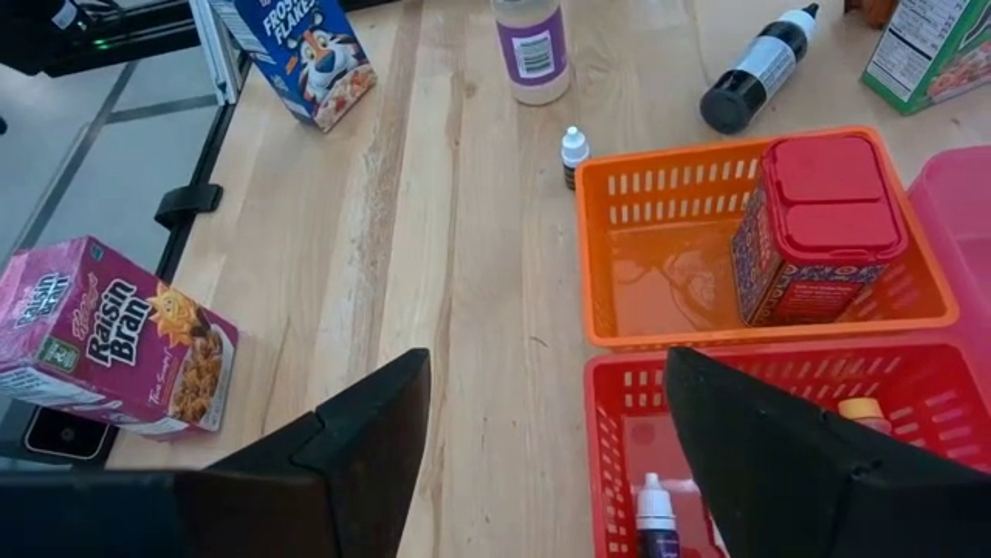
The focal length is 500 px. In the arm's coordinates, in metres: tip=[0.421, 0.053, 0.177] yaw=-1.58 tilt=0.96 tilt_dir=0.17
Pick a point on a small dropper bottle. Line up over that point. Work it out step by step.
Small dropper bottle: at (658, 512)
Spot straight below the gripper: (597, 477)
Offset right in the image: about 0.023 m
Offset up in the image: about -0.008 m
Image right, in the arm's axes = (cos(yaw), sin(yaw)) = (cos(-1.58), sin(-1.58)) = (-0.009, -1.000)
Image up, in the arm's axes = (-sin(yaw), cos(yaw)) = (1.000, -0.009)
Move = offset right * image right + offset up * image up = 0.023 * (-0.009, -1.000) + (-0.008) * (1.000, -0.009) = (-0.008, -0.023) m
Target = tip + move = (0.421, 0.053) + (-0.008, -0.023) = (0.413, 0.030) m
Distance to move = sqrt((-0.008)^2 + (-0.023)^2) = 0.024 m
Lined up before moving (within 0.02 m)? 0.024 >= 0.02, so no
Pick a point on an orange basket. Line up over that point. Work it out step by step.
Orange basket: at (620, 247)
Spot straight below the gripper: (597, 477)
Offset right in the image: about 0.025 m
Offset up in the image: about 0.146 m
Image right, in the arm's axes = (cos(yaw), sin(yaw)) = (cos(-1.58), sin(-1.58)) = (-0.009, -1.000)
Image up, in the arm's axes = (-sin(yaw), cos(yaw)) = (1.000, -0.009)
Move = offset right * image right + offset up * image up = 0.025 * (-0.009, -1.000) + 0.146 * (1.000, -0.009) = (0.146, -0.026) m
Target = tip + move = (0.421, 0.053) + (0.146, -0.026) = (0.567, 0.027) m
Distance to move = sqrt(0.146^2 + (-0.026)^2) = 0.148 m
Lined up before moving (within 0.02 m)? 0.148 >= 0.02, so no
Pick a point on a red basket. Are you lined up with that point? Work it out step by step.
Red basket: at (620, 419)
Spot straight below the gripper: (597, 477)
Offset right in the image: about 0.011 m
Offset up in the image: about 0.039 m
Image right, in the arm's axes = (cos(yaw), sin(yaw)) = (cos(-1.58), sin(-1.58)) = (-0.009, -1.000)
Image up, in the arm's axes = (-sin(yaw), cos(yaw)) = (1.000, -0.009)
Move = offset right * image right + offset up * image up = 0.011 * (-0.009, -1.000) + 0.039 * (1.000, -0.009) = (0.039, -0.011) m
Target = tip + move = (0.421, 0.053) + (0.039, -0.011) = (0.460, 0.042) m
Distance to move = sqrt(0.039^2 + (-0.011)^2) = 0.041 m
Lined up (within 0.02 m)? 0.041 >= 0.02, so no
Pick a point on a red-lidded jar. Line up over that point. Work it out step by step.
Red-lidded jar: at (816, 233)
Spot straight below the gripper: (597, 477)
Offset right in the image: about 0.100 m
Offset up in the image: about 0.084 m
Image right, in the arm's axes = (cos(yaw), sin(yaw)) = (cos(-1.58), sin(-1.58)) = (-0.009, -1.000)
Image up, in the arm's axes = (-sin(yaw), cos(yaw)) = (1.000, -0.009)
Move = offset right * image right + offset up * image up = 0.100 * (-0.009, -1.000) + 0.084 * (1.000, -0.009) = (0.083, -0.101) m
Target = tip + move = (0.421, 0.053) + (0.083, -0.101) = (0.504, -0.048) m
Distance to move = sqrt(0.083^2 + (-0.101)^2) = 0.131 m
Lined up before moving (within 0.02 m)? 0.131 >= 0.02, so no
